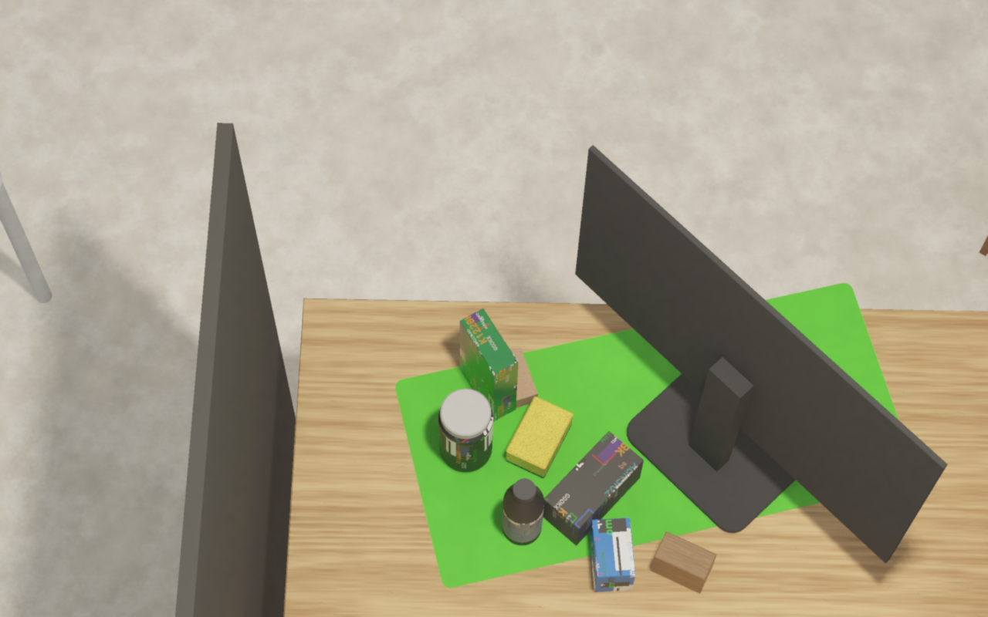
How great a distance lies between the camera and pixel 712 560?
2.703 m

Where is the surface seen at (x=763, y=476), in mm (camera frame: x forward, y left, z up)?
(2810, -375, -233)

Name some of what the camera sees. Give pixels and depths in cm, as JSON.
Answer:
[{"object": "monitor", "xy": [742, 381], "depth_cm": 257.7}, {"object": "jar", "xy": [465, 430], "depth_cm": 269.4}]

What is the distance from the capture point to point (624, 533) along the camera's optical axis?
2713mm

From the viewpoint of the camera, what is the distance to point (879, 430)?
2377 millimetres

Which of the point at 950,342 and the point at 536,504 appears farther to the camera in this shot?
the point at 950,342

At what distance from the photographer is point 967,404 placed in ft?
9.418

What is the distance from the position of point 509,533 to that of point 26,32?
163.4cm

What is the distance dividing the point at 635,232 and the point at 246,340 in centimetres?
54.0

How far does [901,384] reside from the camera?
288.3 cm

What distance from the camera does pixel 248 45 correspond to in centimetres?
381.7

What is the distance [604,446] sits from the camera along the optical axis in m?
2.758

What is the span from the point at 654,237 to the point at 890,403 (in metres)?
0.559

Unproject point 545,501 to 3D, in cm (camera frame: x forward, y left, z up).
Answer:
(272.9, -6.9, -26.1)

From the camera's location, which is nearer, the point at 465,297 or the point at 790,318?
the point at 790,318

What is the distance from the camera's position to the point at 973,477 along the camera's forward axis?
2825 mm

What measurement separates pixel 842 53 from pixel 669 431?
125.4 centimetres

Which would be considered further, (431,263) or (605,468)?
(431,263)
